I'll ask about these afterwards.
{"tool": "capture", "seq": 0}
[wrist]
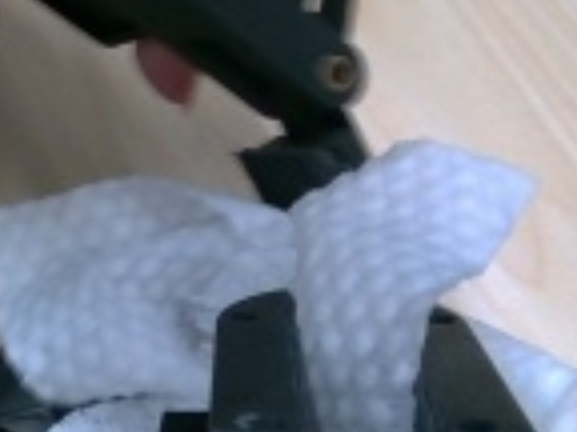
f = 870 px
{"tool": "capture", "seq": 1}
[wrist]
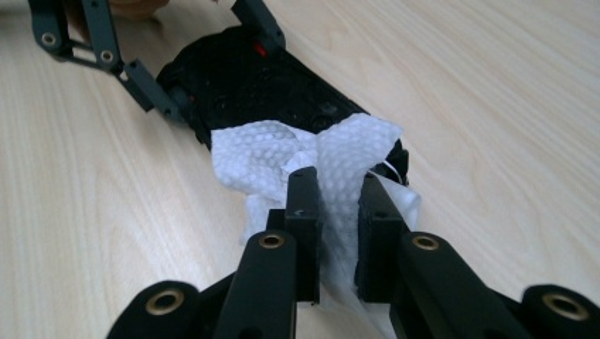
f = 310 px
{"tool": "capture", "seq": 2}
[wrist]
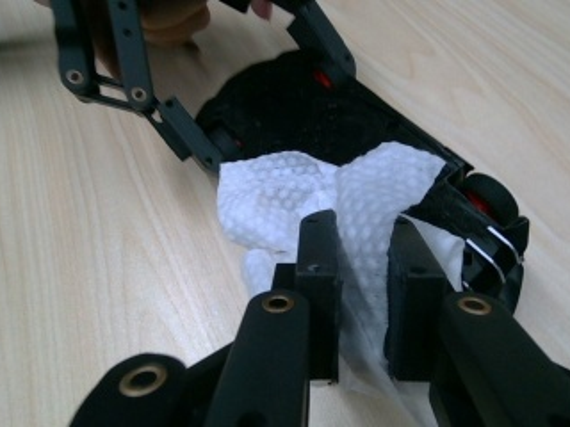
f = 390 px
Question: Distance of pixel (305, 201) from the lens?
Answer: 9.9 cm.

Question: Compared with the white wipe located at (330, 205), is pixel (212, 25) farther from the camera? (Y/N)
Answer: Y.

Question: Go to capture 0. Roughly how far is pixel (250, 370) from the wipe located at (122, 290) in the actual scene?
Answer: 2.4 cm.

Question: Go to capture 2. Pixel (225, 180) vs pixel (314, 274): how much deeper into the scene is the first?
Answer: 4.7 cm.

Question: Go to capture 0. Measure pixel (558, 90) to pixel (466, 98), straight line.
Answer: 2.3 cm.

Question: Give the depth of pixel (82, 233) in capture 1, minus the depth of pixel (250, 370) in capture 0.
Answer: 7.9 cm.

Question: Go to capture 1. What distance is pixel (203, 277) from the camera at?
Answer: 14.2 cm.

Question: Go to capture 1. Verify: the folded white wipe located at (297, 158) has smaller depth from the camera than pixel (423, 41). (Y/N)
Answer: Y.

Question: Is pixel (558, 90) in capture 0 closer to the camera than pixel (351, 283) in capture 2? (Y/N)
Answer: N.

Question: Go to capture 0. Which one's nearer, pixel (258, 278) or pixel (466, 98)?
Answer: Pixel (258, 278).

